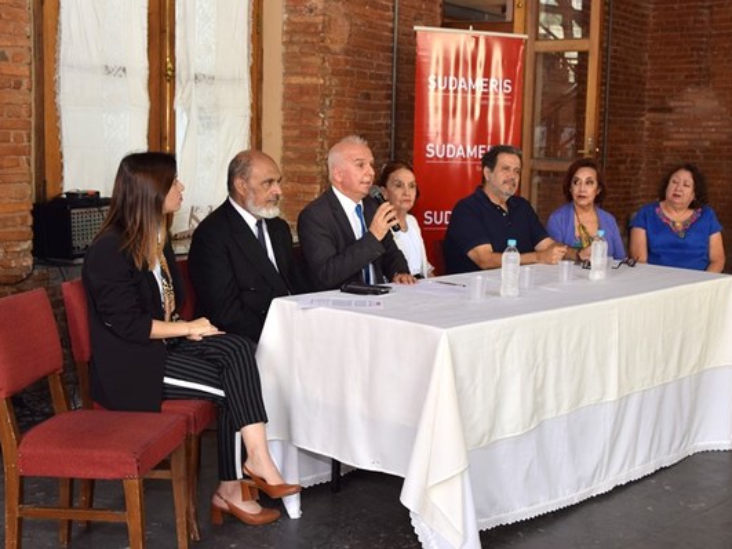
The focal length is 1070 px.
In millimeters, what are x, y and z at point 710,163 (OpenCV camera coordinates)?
(3327, -1071, 10311)

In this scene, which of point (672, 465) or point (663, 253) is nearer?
point (672, 465)

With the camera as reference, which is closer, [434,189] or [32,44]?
[32,44]

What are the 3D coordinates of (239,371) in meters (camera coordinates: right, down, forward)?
(-0.44, 0.34, 3.72)

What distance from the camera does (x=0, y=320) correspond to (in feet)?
11.0

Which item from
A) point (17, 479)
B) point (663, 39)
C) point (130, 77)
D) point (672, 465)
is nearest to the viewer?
point (17, 479)

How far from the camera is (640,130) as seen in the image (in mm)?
10521

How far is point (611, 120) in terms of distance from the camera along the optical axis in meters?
10.1

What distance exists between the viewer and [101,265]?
11.8 ft

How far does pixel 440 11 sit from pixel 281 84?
61.8 inches

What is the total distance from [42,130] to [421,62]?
8.20ft

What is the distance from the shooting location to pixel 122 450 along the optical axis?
10.3ft

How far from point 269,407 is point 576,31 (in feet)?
16.5

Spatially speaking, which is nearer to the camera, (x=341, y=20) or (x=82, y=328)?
(x=82, y=328)

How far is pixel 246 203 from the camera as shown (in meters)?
4.32

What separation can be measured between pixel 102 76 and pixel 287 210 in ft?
5.23

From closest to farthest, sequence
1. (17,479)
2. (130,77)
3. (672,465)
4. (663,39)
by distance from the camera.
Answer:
1. (17,479)
2. (672,465)
3. (130,77)
4. (663,39)

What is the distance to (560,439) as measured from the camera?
157 inches

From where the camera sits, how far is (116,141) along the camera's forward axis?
19.1 ft

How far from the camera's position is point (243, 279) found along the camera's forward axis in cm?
425

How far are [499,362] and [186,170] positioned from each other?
3251mm

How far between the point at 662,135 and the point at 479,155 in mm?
4103

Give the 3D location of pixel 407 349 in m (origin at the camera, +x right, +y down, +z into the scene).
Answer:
(0.13, 0.24, 3.48)
